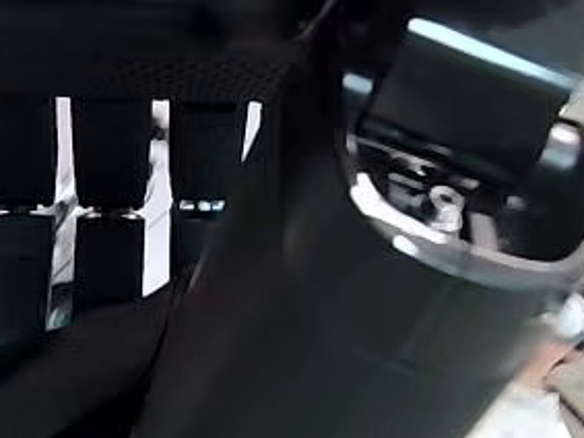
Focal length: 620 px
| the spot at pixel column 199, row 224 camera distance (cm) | 15 |
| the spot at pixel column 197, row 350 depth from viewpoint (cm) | 7 |
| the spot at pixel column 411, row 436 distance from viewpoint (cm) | 7 |
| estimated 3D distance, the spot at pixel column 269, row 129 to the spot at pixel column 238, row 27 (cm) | 1 |
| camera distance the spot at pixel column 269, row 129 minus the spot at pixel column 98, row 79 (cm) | -2 |
